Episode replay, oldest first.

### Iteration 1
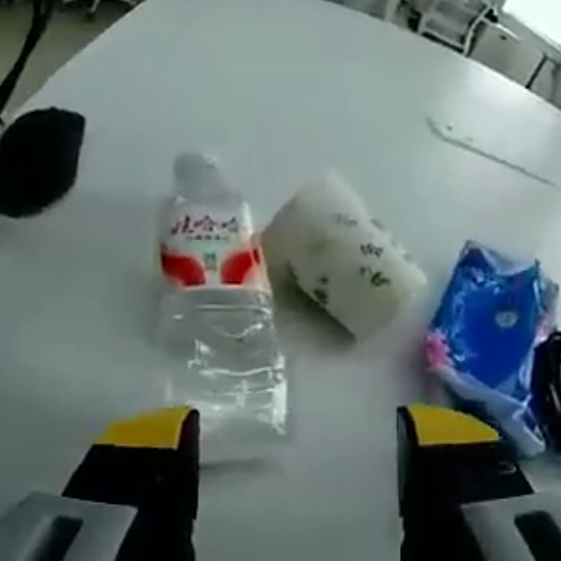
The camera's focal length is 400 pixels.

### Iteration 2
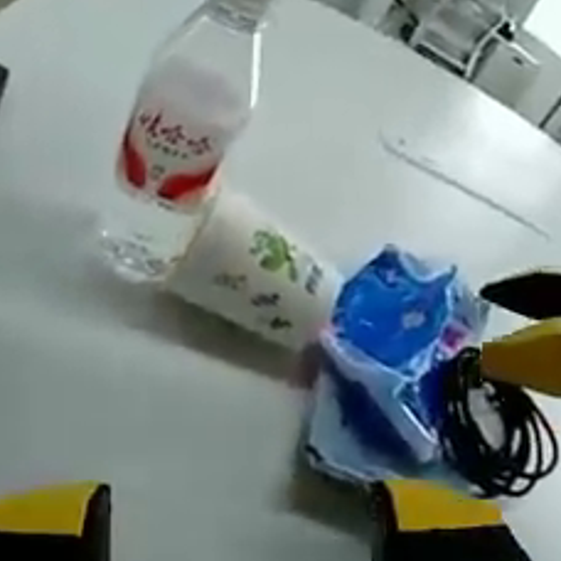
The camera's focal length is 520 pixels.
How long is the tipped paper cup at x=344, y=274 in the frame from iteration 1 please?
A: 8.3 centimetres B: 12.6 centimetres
A

